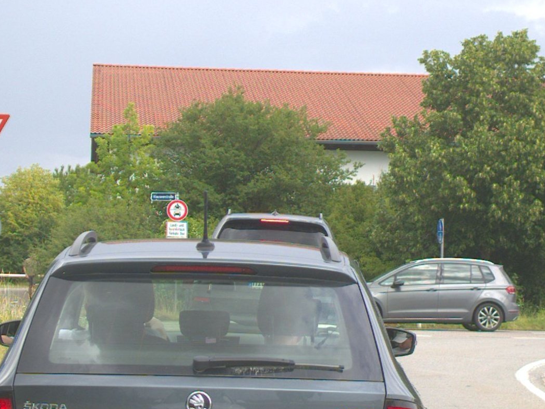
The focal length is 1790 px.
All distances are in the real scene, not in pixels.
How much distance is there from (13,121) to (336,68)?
175ft

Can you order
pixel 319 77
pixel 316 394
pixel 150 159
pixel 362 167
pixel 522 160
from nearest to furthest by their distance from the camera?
pixel 316 394
pixel 522 160
pixel 150 159
pixel 362 167
pixel 319 77

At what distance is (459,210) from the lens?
50.4 metres

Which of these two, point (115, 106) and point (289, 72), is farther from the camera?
point (289, 72)

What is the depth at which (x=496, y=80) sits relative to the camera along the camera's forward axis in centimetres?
5073

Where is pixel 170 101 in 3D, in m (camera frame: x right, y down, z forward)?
(-4.08, -4.10, 71.48)

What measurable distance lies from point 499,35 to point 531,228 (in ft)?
18.8

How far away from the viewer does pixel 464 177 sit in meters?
49.4

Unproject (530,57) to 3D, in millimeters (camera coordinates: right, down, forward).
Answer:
(7470, -4218, 51944)

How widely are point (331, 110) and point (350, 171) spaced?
12.6 meters

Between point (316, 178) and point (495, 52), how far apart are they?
8.16 metres

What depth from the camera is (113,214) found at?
56084mm

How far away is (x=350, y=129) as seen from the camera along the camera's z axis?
223ft

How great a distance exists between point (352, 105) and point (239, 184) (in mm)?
15948

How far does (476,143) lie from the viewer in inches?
1945

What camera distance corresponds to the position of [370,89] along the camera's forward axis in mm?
75998

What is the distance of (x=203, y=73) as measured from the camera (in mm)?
77881

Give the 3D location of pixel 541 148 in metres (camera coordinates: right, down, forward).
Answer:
(7.35, -1.52, 49.10)

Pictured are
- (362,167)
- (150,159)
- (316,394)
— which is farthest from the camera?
(362,167)

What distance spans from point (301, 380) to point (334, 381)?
11cm

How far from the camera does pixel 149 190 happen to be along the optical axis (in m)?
61.3

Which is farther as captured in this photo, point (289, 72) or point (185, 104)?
point (289, 72)

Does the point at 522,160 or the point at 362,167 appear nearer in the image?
the point at 522,160
